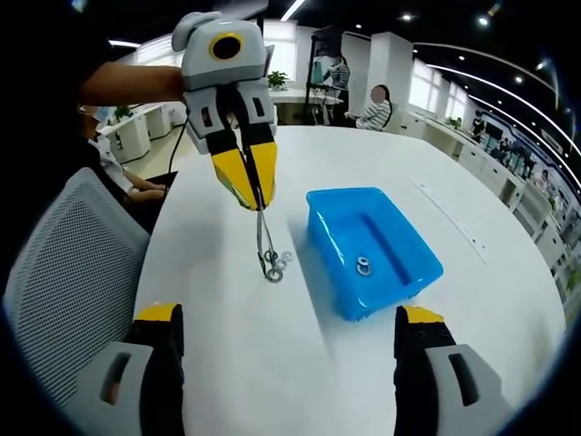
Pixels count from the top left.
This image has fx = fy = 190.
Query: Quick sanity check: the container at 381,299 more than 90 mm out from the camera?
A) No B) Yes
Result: B
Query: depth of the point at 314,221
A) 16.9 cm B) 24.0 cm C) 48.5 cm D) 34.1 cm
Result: B
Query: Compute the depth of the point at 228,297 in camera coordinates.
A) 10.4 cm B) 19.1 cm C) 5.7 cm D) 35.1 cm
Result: B
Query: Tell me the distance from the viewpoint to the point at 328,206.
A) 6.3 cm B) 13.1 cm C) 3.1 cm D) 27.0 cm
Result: D
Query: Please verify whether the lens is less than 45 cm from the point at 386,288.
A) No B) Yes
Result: B
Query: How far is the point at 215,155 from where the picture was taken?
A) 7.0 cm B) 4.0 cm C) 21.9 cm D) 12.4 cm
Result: D
